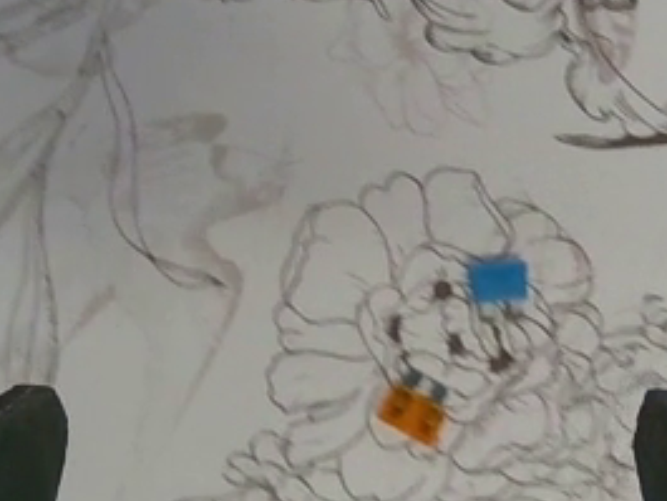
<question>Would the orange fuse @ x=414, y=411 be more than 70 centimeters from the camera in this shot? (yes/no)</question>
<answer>no</answer>
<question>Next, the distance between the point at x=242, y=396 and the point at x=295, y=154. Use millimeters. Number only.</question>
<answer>74</answer>
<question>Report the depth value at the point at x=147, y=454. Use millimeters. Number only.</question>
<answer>275</answer>
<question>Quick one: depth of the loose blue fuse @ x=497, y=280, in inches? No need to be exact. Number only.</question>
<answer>12</answer>
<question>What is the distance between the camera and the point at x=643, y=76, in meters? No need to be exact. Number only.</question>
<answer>0.33</answer>
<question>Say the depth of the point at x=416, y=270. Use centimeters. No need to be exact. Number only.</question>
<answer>30</answer>
